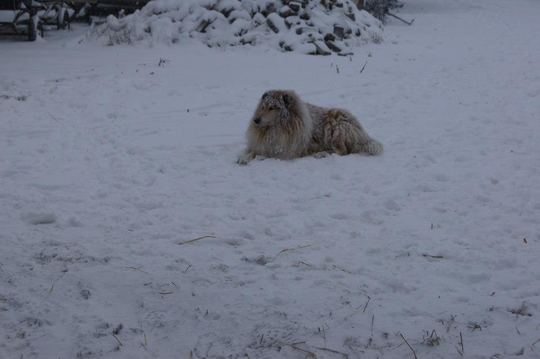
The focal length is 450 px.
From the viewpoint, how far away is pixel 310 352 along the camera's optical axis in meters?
2.66

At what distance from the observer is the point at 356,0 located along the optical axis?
1912cm

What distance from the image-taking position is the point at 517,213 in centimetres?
448

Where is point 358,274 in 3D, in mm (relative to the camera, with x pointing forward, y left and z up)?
(3504, -692, -744)

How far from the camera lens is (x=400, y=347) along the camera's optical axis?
2699mm

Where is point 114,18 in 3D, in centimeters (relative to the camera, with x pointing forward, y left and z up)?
(1480, 513, 530)

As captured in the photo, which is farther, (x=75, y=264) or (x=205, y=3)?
(x=205, y=3)

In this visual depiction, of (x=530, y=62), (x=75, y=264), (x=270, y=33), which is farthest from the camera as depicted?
(x=270, y=33)

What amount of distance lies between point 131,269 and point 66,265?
506 millimetres

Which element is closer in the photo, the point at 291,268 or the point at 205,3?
the point at 291,268

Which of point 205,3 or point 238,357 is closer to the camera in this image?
point 238,357

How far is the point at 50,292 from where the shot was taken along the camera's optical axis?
3154mm

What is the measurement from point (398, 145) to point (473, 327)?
4.23 meters

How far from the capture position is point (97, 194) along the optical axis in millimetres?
4852

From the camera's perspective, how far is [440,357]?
2609 mm

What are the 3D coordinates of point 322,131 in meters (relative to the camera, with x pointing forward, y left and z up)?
(6.68, -0.78, 0.71)

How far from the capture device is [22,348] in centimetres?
263

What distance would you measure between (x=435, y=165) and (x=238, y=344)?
13.5ft

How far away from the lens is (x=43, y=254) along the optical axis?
3633 mm

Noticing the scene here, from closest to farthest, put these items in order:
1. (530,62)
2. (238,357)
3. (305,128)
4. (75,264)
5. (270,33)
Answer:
1. (238,357)
2. (75,264)
3. (305,128)
4. (530,62)
5. (270,33)

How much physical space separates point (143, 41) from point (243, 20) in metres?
3.10

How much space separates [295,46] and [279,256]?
10339mm

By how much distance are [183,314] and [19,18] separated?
1455 cm
